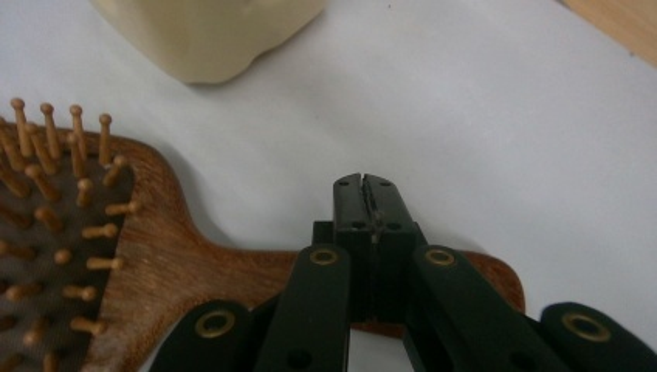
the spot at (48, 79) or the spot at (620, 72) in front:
The spot at (48, 79).
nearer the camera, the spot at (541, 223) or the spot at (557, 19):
The spot at (541, 223).
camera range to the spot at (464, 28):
6 inches.
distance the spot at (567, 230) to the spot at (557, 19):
4 inches.
